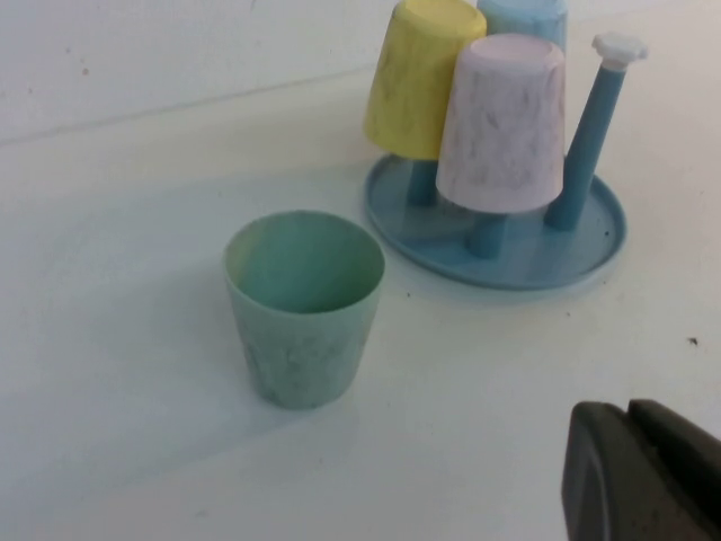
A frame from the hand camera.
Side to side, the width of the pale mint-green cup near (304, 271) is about 67 millimetres.
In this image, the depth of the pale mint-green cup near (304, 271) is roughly 351 millimetres.
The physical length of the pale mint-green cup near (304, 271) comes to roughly 98 millimetres.
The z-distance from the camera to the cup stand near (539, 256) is 452 millimetres.
